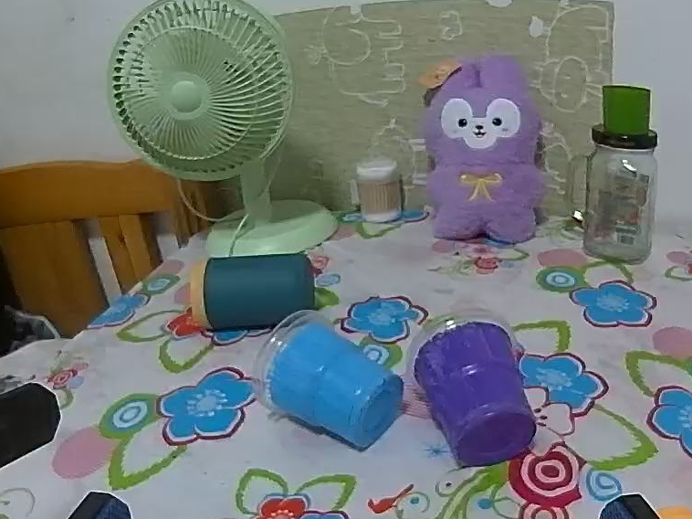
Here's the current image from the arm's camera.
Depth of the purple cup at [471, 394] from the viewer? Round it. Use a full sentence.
The estimated depth of the purple cup at [471, 394] from the camera is 33 centimetres.
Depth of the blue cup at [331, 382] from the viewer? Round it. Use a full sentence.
The estimated depth of the blue cup at [331, 382] from the camera is 35 centimetres.
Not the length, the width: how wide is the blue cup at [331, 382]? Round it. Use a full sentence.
A grasp on the blue cup at [331, 382] requires a jaw opening of about 6 centimetres.
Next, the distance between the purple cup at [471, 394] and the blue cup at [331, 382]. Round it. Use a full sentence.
Between the purple cup at [471, 394] and the blue cup at [331, 382], the distance is 9 centimetres.
